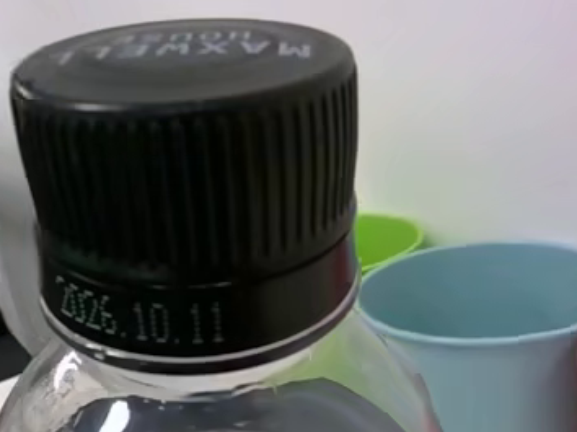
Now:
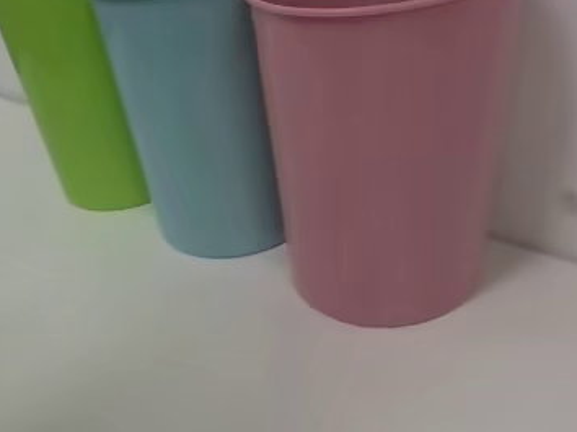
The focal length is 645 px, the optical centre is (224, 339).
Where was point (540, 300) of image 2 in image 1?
out of view
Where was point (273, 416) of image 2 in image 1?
out of view
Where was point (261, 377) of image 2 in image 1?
out of view
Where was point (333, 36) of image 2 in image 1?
out of view
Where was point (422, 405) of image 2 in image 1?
out of view
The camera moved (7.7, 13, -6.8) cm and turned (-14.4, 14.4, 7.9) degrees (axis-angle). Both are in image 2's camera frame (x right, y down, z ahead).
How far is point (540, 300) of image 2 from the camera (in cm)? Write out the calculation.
Same point in image 1: out of view, so can't triangulate
Estimated depth ≈ 46.5 cm
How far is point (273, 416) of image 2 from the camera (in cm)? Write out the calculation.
Same point in image 1: out of view, so can't triangulate
Estimated depth ≈ 42.5 cm
